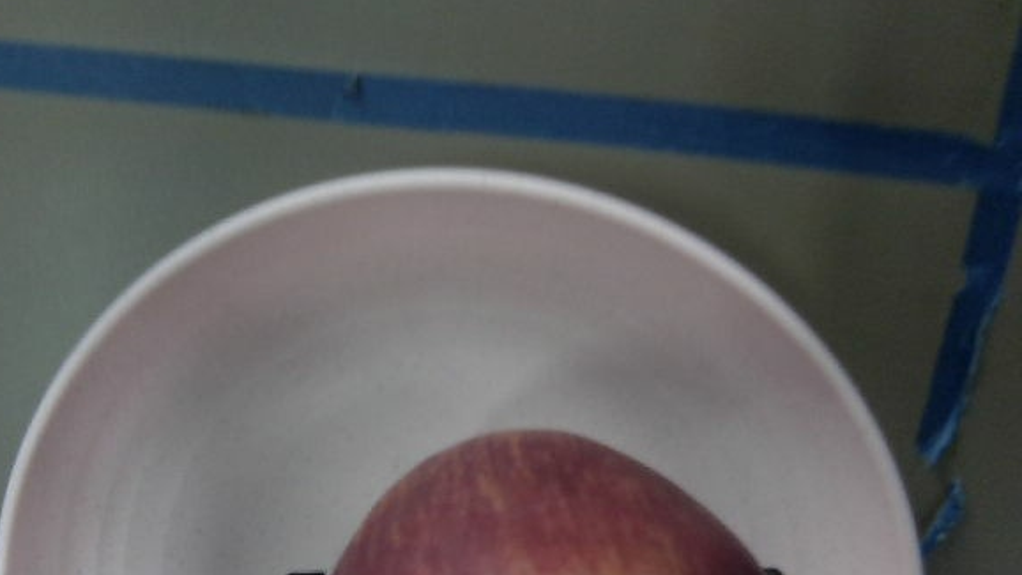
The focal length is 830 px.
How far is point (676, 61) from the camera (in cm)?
17.1
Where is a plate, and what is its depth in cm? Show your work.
Location: (359, 324)
Edge pixels: (11, 474), (858, 394)
Apparent size = sqrt((858 - 11)**2 + (474 - 394)**2) = 851 px
Physical size ~ 16.8 cm
Depth = focal length * physical size / apparent size = 830 * 16.8 / 851 = 16.4 cm
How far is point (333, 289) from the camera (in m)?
0.172
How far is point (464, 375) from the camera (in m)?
0.183
